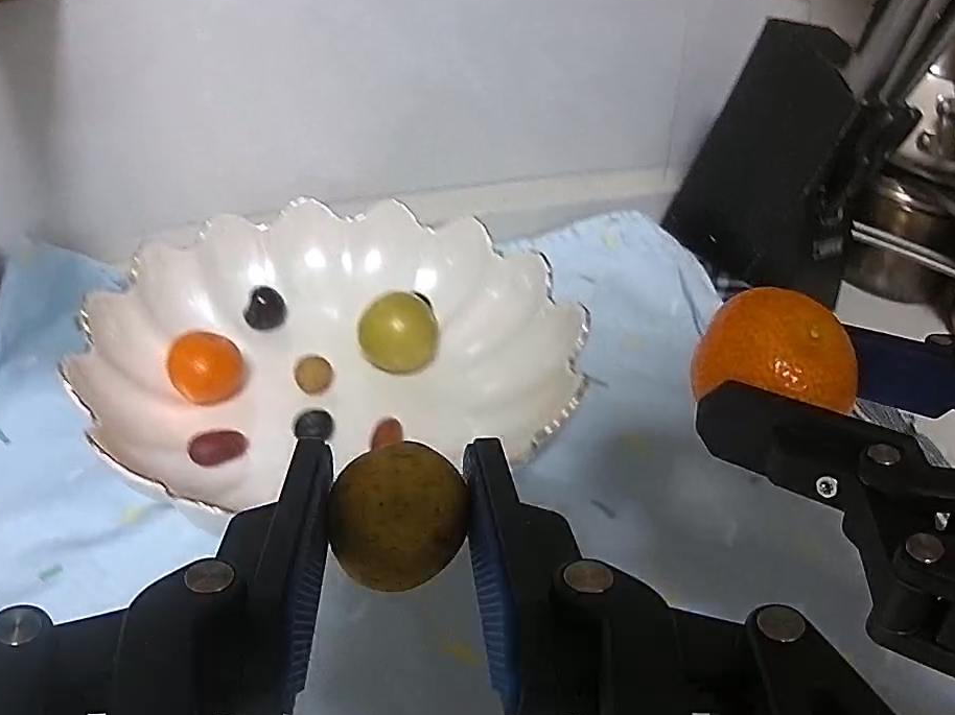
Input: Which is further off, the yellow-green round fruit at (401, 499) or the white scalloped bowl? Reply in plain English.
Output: It's the white scalloped bowl.
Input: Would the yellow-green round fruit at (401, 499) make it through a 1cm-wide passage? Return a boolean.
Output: False
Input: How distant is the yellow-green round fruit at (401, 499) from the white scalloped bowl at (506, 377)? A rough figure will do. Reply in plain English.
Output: Around 27cm.
